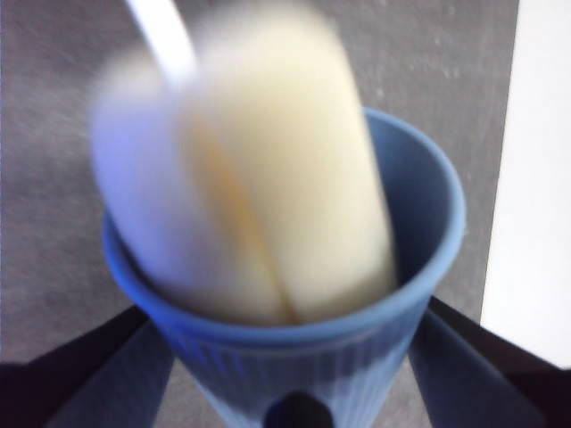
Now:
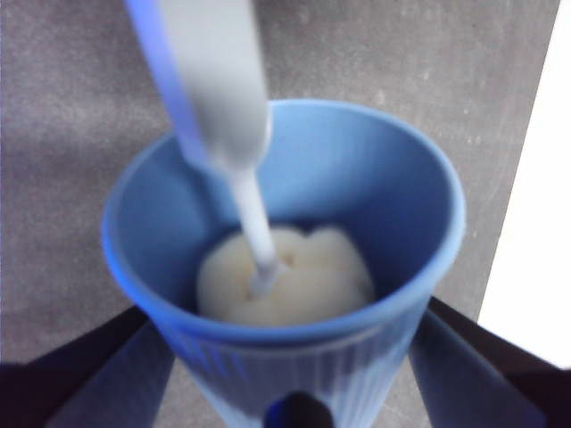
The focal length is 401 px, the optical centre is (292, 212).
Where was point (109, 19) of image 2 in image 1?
out of view
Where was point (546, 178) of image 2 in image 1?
[538, 109]
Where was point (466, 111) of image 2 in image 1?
[437, 42]
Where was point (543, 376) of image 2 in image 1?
on the gripper
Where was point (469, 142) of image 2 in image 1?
[447, 75]
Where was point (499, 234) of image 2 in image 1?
[497, 176]
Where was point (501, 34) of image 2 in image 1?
out of view
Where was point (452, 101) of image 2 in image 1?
[419, 30]
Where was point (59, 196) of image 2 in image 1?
out of view
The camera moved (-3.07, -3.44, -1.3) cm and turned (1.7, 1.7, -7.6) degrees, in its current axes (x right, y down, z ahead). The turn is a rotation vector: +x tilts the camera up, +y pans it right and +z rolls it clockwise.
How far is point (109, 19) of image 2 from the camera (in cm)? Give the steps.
Match in image 1: out of view, so can't triangulate
Estimated depth ≈ 16.2 cm
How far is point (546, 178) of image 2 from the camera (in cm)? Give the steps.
Match in image 1: (538, 109)
Lens distortion: small
With the camera's turn undone = (538, 109) rotated by (-1.7, -1.7, 7.6) degrees = (531, 155)
Parallax in y = 155 − 178 = -23 px
Pixels from centre = 155 − 212 = -57 px
Depth = (focal length × move down − pixels from centre × move ahead) ÷ parallax = (401 × (-3.44) − (-57) × (-1.3)) ÷ (-23) = (-1379.44 − 74.1) ÷ (-23) = -1453.54 ÷ (-23) = 63.2 cm
